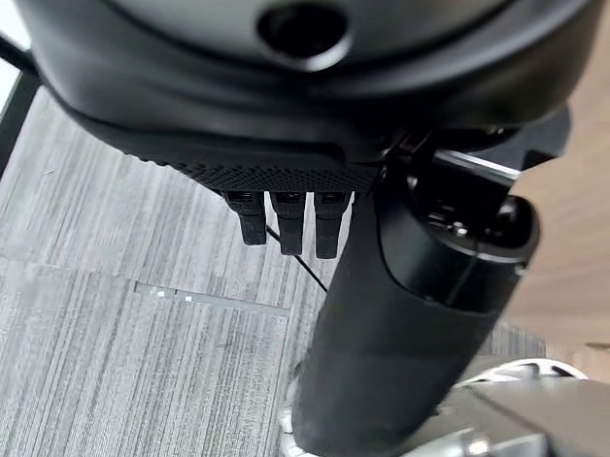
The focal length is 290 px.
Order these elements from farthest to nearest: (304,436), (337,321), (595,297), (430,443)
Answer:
(595,297), (430,443), (304,436), (337,321)

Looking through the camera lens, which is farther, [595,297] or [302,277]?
[302,277]

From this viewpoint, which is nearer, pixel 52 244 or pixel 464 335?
pixel 464 335

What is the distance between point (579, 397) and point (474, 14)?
25.1 cm

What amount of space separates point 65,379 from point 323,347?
0.68 m

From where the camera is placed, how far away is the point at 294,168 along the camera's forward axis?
0.07 m

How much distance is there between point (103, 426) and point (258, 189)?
2.180ft

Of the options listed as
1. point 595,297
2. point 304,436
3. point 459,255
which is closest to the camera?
point 459,255

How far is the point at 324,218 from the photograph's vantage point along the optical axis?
0.13 meters

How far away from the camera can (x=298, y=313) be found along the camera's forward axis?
1.920 feet

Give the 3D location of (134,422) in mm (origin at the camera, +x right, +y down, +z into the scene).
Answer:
(-305, 349, 528)

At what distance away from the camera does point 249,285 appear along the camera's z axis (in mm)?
598

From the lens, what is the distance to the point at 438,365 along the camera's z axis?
6.8 cm

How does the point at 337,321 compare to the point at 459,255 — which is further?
the point at 337,321

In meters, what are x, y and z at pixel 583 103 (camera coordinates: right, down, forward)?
(0.140, -0.063, 0.145)

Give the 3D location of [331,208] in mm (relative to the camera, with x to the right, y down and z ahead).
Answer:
(11, -8, 115)

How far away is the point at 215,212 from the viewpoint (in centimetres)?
63.5

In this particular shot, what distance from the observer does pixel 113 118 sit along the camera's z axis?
55 mm

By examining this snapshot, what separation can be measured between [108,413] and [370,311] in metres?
0.67

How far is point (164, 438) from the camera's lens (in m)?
0.52

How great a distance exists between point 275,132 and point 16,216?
0.81 m

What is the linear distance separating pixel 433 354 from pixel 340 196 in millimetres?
60

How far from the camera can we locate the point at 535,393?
0.18 m
